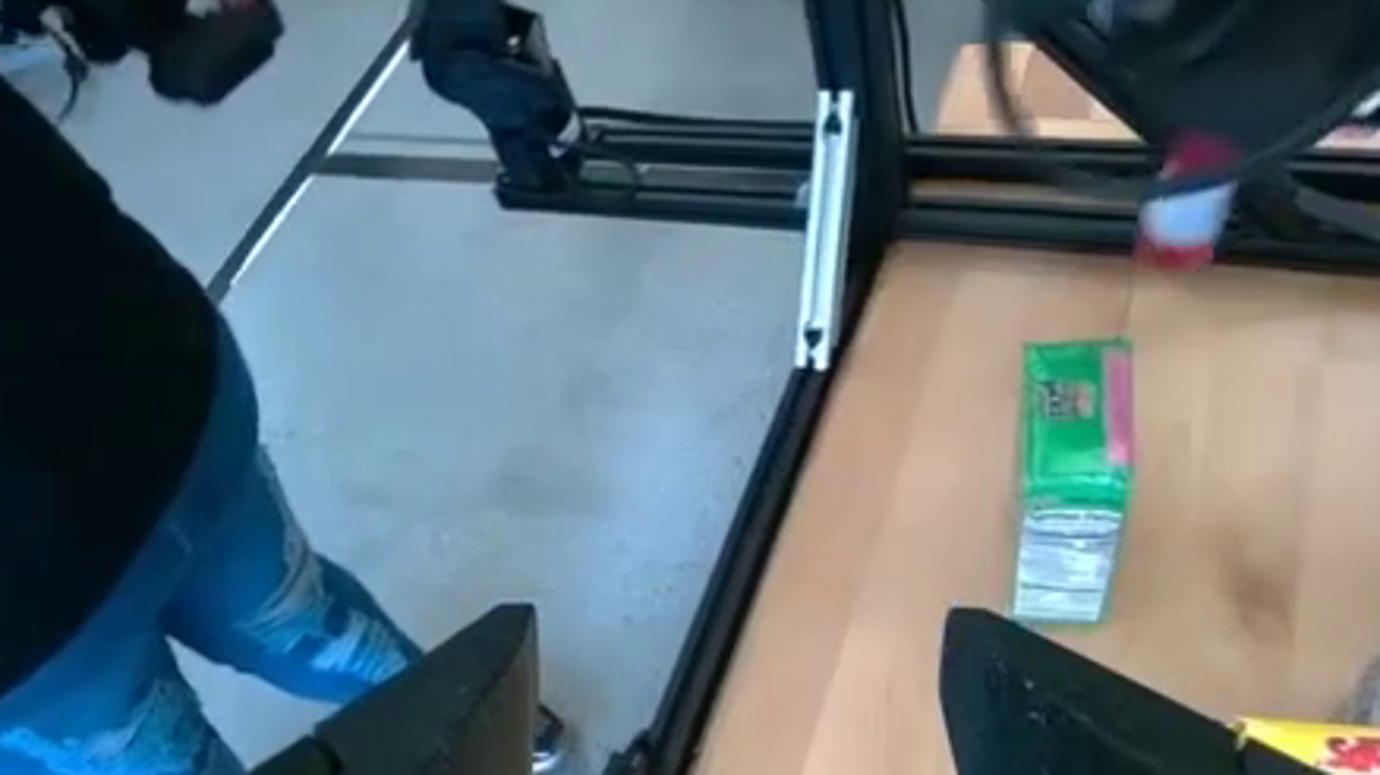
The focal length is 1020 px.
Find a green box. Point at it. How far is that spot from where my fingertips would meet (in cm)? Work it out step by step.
Where the fingertips would meet: at (752, 653), depth ≈ 10.9 cm
Green box: at (1075, 458), depth ≈ 37.8 cm
Ahead = object depth − fingertip depth = 37.8 − 10.9 = 26.9 cm
Right of the fingertips ≈ 14.6 cm
Down from the fingertips ≈ -2.6 cm
Straight-line distance = √(ahead² + right² + down²) = √(26.9² + 14.6² + (-2.6)²) = 30.7 cm
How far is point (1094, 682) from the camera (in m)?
0.08
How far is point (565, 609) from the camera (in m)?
1.56
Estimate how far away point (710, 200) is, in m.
0.68
